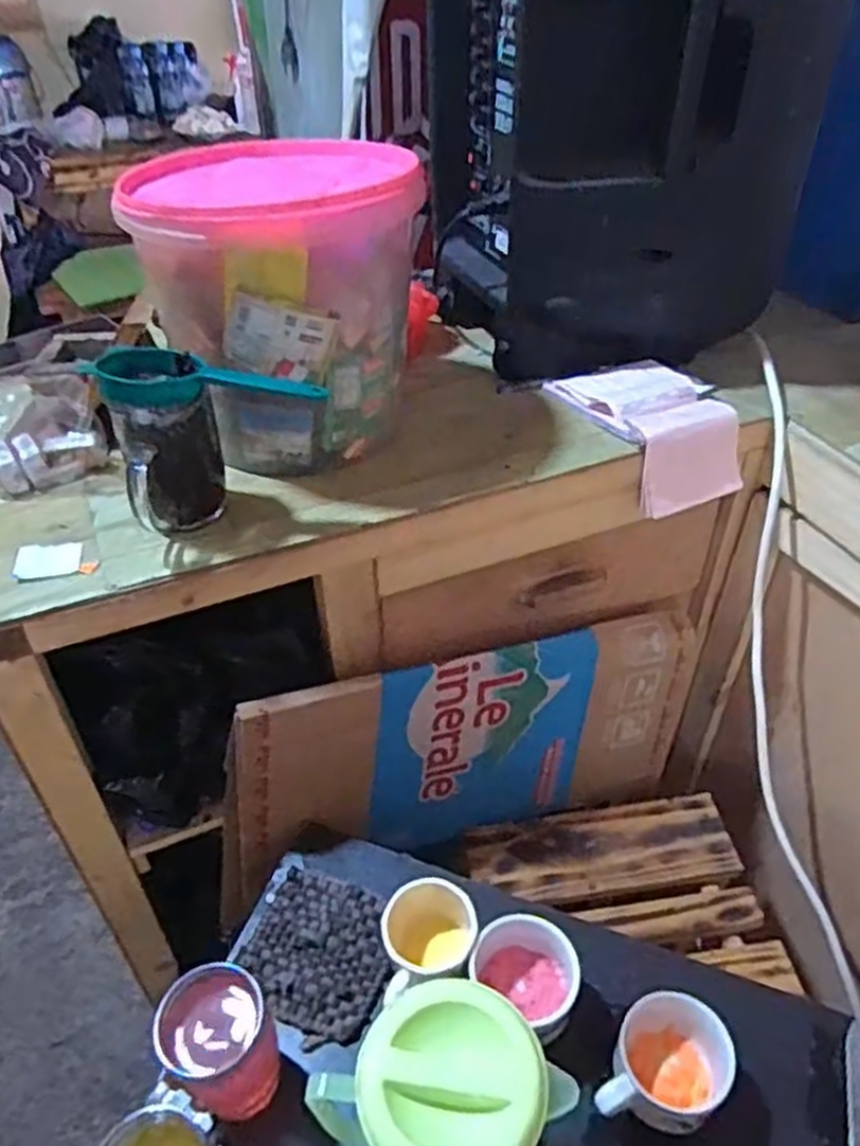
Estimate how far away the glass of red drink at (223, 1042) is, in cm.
60.5
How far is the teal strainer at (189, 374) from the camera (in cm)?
65.7
